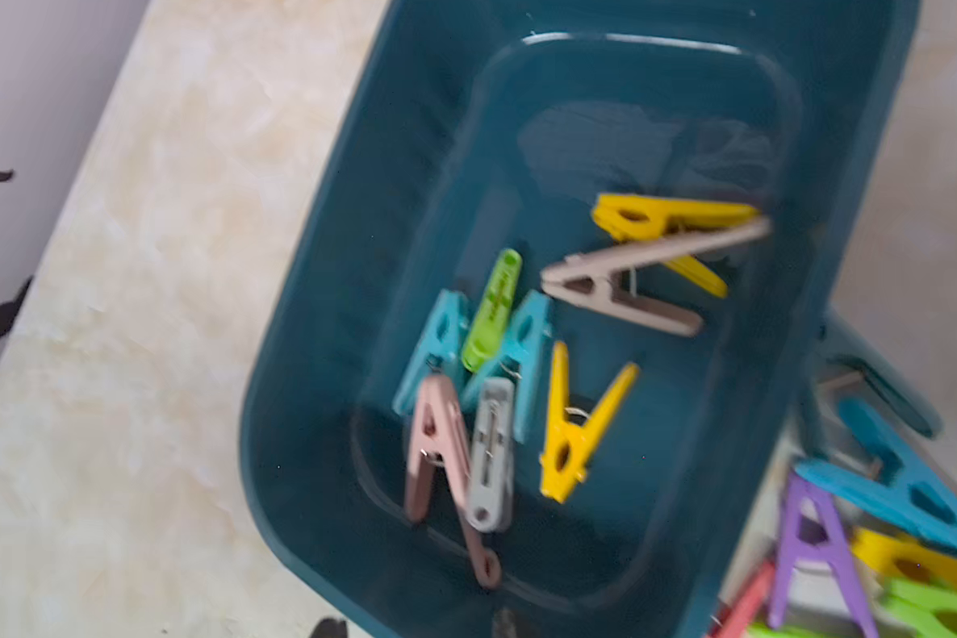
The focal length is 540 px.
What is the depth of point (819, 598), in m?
0.175
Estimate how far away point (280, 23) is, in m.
0.334
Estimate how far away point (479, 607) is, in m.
0.196
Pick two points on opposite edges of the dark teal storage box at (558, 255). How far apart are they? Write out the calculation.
Real span ≈ 16.6 cm
Edges: (324, 172), (815, 347)
Span in the image = √((815 - 324)² + (347 - 172)²) = 521 px
